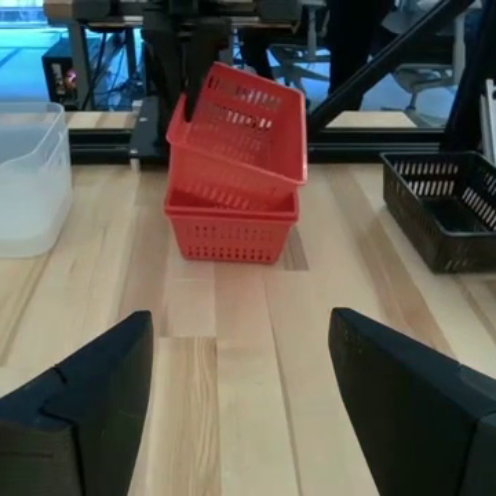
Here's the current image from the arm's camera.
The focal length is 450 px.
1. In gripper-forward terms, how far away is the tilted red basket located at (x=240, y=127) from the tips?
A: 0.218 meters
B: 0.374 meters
B
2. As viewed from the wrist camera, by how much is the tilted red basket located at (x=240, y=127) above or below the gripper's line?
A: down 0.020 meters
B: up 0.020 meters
B
